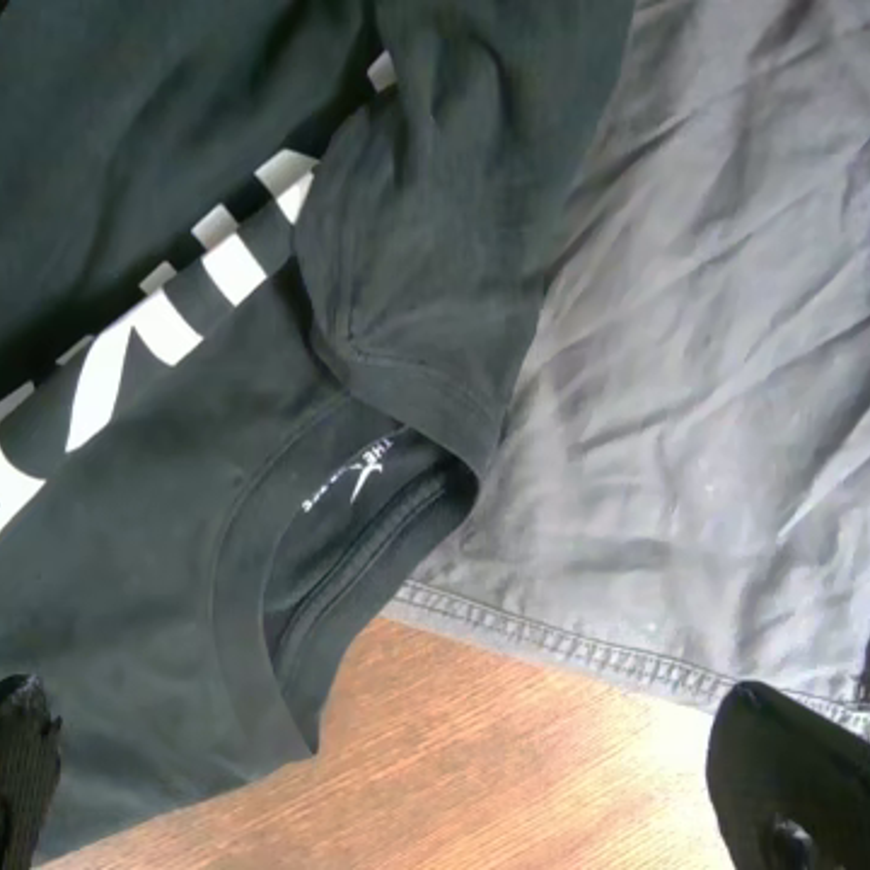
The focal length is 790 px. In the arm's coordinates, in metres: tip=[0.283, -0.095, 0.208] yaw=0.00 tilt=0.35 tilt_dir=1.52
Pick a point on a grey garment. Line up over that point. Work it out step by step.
Grey garment: at (825, 341)
Spot straight below the gripper: (374, 479)
Error right in the image: about 0.172 m
Error up in the image: about 0.056 m
Image right, in the arm's axes = (cos(yaw), sin(yaw)) = (cos(0.00), sin(0.00)) = (1.000, 0.000)
Image up, in the arm's axes = (-sin(yaw), cos(yaw)) = (0.000, 1.000)
Move = error right * image right + error up * image up = 0.172 * (1.000, 0.000) + 0.056 * (0.000, 1.000) = (0.172, 0.056) m
New position = tip + move = (0.283, -0.095) + (0.172, 0.056) = (0.455, -0.039) m
Distance to move = sqrt(0.172^2 + 0.056^2) = 0.181 m
Lined up to begin with (within 0.02 m)? 0.181 >= 0.02, so no
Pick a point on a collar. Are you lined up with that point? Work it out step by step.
Collar: at (344, 544)
Spot straight below the gripper: (374, 479)
Error right in the image: about -0.011 m
Error up in the image: about -0.025 m
Image right, in the arm's axes = (cos(yaw), sin(yaw)) = (cos(0.00), sin(0.00)) = (1.000, 0.000)
Image up, in the arm's axes = (-sin(yaw), cos(yaw)) = (0.000, 1.000)
Move = error right * image right + error up * image up = -0.011 * (1.000, 0.000) + (-0.025) * (0.000, 1.000) = (-0.011, -0.025) m
New position = tip + move = (0.283, -0.095) + (-0.011, -0.025) = (0.272, -0.120) m
Distance to move = sqrt((-0.011)^2 + (-0.025)^2) = 0.027 m
Lined up (within 0.02 m)? 0.027 >= 0.02, so no
